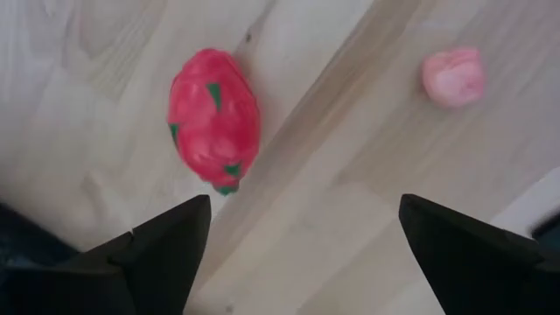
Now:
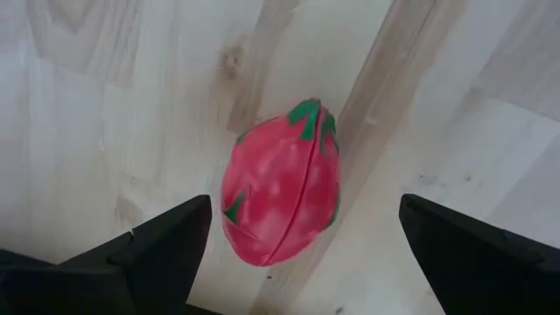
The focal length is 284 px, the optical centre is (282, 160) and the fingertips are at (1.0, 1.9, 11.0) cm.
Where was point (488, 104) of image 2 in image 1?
[352, 186]
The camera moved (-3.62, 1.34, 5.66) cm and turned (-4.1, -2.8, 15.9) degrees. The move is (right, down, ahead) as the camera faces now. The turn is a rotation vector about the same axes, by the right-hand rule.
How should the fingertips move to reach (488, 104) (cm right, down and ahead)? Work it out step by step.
Match in image 1: (352, 186)
Lens distortion: small
Corrected for the turn = (352, 186) rotated by (4.1, 2.8, -15.9) degrees = (368, 144)
Disparity in x = 368 - 488 = -120 px
Pixels from centre = 368 - 282 = 86 px
Depth = (focal length * move right - pixels from centre * move ahead) / disparity = (284 * (-3.62) - 86 * 5.66) / (-120) = (-1028.08 - 486.76) / (-120) = -1514.84 / (-120) = 12.6 cm
Right of the camera: about 9.3 cm
Down from the camera: about -2.5 cm
From the fingertips = (right, down, depth) - fingertips = (9.3, -2.5, 12.6) - (1.0, 1.9, 11.0) = (8.3, -4.4, 1.6) cm
Is that point where the fingertips would close? no
